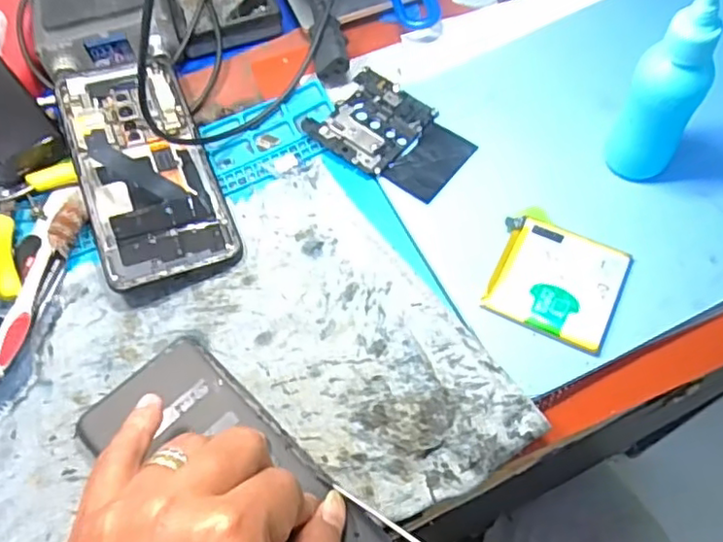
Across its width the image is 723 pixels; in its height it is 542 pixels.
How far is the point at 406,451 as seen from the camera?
293 mm

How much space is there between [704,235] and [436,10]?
21.6cm

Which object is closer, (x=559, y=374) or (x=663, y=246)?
(x=559, y=374)

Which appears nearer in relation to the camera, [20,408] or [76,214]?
[20,408]

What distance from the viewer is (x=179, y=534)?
0.672 feet

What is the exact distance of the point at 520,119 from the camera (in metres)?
0.383

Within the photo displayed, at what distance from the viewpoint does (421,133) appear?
37.8cm

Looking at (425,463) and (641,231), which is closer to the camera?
(425,463)

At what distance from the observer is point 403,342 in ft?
1.032

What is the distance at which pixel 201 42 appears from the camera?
433 mm

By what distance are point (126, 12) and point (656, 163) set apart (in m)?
0.339

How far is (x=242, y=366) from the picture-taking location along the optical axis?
1.063ft

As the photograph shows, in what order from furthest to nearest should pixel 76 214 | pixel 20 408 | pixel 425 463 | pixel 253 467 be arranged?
pixel 76 214 > pixel 20 408 > pixel 425 463 > pixel 253 467

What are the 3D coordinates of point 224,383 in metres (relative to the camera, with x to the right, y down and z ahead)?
(-0.070, 0.057, 0.320)

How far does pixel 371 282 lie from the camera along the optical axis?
0.337m

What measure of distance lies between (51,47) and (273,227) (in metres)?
0.195

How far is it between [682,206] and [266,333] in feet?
0.783

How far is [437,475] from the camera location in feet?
0.941

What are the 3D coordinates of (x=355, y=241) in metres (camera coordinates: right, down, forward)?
(-0.004, -0.017, 0.350)

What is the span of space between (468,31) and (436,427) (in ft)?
0.889

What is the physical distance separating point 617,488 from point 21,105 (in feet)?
1.727

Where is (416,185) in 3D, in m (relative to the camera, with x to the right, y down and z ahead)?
(0.032, -0.050, 0.362)

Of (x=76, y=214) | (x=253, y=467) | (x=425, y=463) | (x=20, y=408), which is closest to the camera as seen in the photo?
(x=253, y=467)
